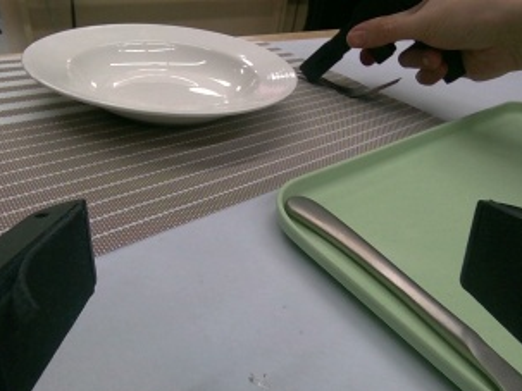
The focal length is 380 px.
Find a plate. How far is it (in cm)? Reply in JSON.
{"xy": [157, 69], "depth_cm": 35.1}
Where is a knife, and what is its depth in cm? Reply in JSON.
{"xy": [390, 285], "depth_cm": 17.4}
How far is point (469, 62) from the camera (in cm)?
32.4
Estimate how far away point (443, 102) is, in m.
0.413
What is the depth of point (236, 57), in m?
0.357
